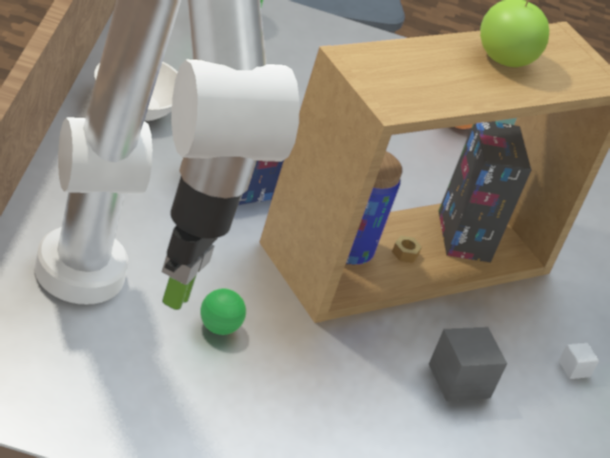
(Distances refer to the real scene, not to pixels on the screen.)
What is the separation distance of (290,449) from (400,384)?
0.633ft

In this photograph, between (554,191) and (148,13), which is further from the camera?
(554,191)

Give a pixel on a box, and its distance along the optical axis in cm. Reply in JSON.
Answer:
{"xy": [483, 191], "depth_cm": 195.9}

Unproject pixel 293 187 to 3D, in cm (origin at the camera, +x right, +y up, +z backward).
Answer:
(-1.5, 5.1, -188.4)

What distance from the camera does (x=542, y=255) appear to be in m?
2.065

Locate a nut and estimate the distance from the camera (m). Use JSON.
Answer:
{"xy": [406, 249], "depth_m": 1.991}

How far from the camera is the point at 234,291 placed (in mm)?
1822

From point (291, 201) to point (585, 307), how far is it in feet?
1.460

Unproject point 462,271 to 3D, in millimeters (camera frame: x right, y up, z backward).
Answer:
(208, -56, -2013)

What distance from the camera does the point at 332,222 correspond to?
1.818 m

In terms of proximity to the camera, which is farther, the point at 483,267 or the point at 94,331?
the point at 483,267

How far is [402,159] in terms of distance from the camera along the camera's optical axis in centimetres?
219.8

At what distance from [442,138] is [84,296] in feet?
2.271

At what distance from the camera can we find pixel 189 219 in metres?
1.355

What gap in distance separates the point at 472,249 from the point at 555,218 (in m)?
0.119

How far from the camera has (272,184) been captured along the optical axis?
6.660 feet

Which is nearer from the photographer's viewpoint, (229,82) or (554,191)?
(229,82)

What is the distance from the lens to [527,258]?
207.0cm

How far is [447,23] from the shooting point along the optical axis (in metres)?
3.971
